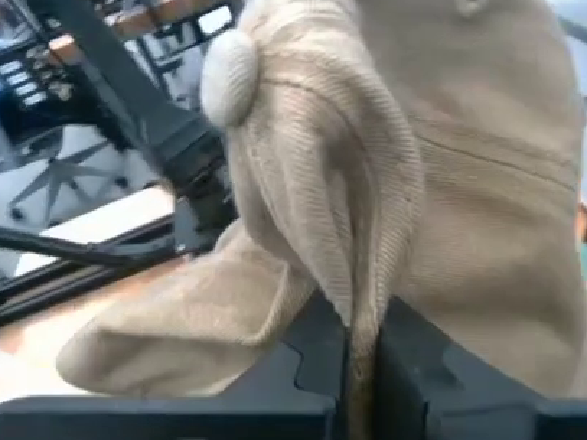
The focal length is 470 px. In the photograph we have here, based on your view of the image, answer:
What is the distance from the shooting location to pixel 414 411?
0.064 metres

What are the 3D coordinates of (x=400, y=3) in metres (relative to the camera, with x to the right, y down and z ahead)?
(0.030, -0.060, 0.130)

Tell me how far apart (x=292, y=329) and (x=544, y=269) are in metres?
0.087

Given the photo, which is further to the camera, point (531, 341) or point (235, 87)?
point (531, 341)

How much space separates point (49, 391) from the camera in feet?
1.786

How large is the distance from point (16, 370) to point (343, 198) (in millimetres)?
637

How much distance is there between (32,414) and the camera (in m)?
0.034

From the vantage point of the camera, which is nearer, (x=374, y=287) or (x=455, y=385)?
(x=455, y=385)

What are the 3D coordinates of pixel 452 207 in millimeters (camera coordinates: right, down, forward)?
(42, -3, 125)

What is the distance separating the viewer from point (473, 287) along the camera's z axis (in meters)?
0.123

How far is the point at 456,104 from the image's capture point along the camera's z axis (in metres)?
0.131

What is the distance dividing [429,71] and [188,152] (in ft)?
1.537

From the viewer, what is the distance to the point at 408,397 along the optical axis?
67 millimetres

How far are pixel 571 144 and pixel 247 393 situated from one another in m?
0.127

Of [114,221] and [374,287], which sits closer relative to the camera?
[374,287]

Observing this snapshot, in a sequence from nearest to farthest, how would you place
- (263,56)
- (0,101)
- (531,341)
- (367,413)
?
1. (367,413)
2. (263,56)
3. (531,341)
4. (0,101)

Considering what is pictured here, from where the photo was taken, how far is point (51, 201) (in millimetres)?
2231

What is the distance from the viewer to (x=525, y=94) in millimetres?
137

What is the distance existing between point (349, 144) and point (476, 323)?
6.5 centimetres

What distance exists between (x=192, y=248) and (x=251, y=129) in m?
0.529

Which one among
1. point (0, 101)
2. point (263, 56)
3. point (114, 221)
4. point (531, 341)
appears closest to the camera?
point (263, 56)

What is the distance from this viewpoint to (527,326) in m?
0.133

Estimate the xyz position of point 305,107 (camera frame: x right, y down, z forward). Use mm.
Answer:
(2, -23, 98)
